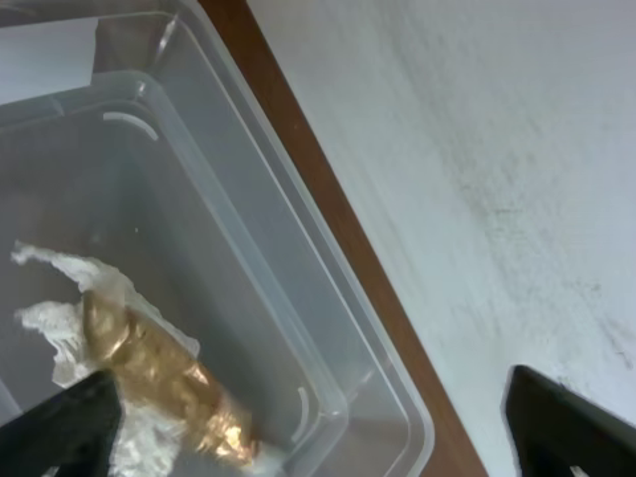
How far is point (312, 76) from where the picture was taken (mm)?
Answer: roughly 390 mm
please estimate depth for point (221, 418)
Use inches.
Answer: roughly 9.0 in
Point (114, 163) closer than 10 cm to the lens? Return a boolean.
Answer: false
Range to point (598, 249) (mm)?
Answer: roughly 270 mm
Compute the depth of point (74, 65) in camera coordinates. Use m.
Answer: roughly 0.251 m
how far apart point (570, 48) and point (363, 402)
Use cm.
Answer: roughly 25.5 cm
